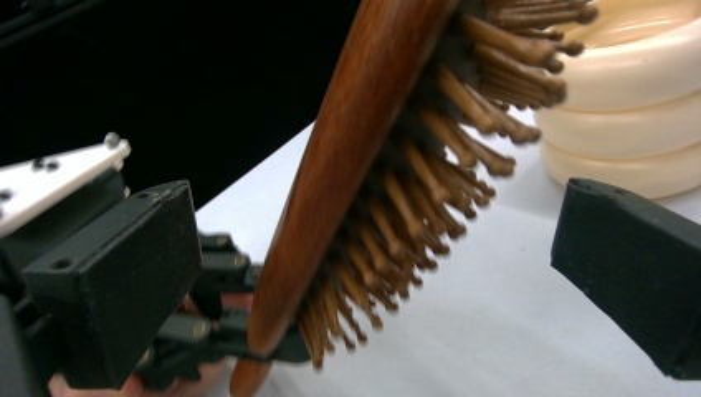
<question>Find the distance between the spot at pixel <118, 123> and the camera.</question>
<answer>100.4 cm.</answer>
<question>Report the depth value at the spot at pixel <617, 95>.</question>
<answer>18.5 cm.</answer>
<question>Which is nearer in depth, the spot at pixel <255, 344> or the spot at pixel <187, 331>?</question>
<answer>The spot at pixel <255, 344>.</answer>
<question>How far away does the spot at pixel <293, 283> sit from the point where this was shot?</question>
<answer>9.9 cm.</answer>
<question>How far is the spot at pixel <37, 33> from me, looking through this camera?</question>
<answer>83.0 cm.</answer>
